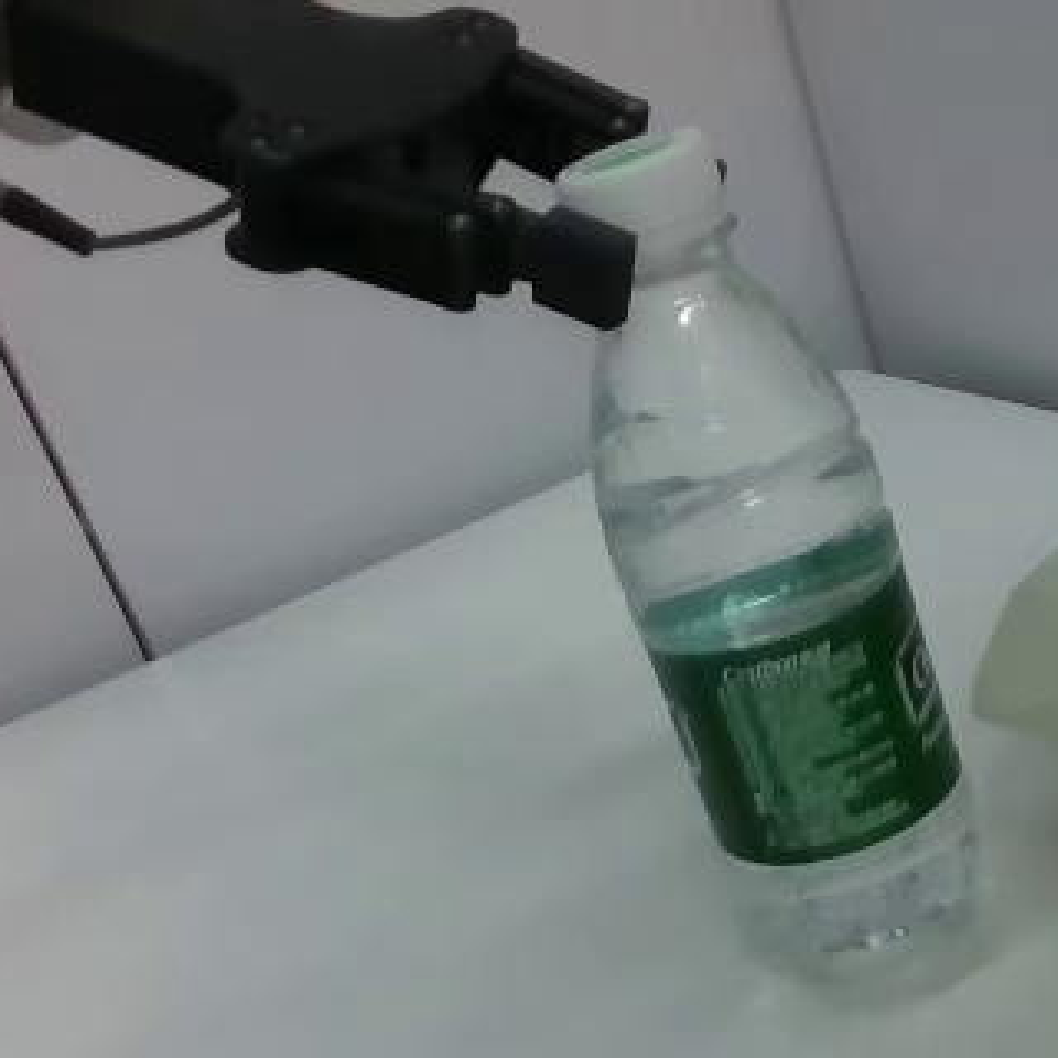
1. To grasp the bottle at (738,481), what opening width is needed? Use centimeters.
6.0
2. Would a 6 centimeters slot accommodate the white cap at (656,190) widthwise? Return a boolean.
true
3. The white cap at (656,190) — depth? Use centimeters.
39.7
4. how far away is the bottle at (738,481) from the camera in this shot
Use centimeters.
41.5
